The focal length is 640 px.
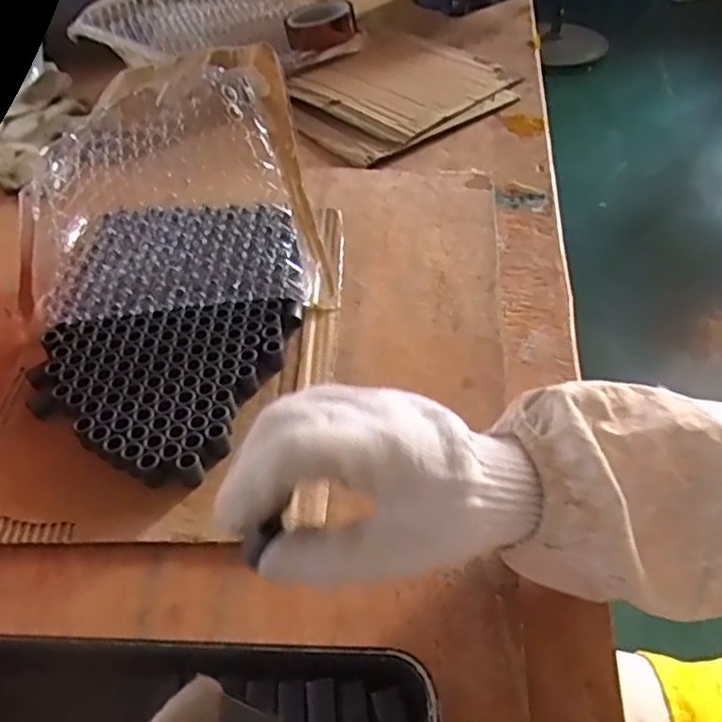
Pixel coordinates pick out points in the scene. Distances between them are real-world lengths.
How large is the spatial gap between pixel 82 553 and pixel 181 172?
38.2cm

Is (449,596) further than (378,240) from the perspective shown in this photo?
No

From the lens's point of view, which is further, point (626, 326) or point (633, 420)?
point (626, 326)

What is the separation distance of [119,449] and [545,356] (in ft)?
1.01

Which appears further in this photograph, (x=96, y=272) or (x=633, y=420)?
(x=96, y=272)

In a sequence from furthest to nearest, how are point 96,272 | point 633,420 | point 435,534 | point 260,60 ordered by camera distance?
point 96,272
point 260,60
point 633,420
point 435,534

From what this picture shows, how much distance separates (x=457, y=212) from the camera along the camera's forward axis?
23.48 inches

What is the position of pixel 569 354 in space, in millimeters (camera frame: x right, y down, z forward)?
(158, -5, 488)

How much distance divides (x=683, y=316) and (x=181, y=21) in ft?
4.28

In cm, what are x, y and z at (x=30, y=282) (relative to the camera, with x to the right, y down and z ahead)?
(-25.5, -6.0, 49.7)

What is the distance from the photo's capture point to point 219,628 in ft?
1.14

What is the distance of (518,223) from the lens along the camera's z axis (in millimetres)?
603

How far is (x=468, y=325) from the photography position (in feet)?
1.63

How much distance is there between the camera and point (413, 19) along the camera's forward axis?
100.0 centimetres

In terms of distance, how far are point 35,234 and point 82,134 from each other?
0.282ft

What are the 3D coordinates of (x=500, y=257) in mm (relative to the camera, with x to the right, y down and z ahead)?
(123, -91, 567)

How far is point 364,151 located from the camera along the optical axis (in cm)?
69.5

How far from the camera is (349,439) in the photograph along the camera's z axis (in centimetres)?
25.1

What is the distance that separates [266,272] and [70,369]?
0.16m

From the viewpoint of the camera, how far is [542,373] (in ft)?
1.55

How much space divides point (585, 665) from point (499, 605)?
0.05m

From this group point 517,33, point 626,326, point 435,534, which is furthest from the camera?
point 626,326

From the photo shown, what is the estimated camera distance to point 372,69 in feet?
2.69
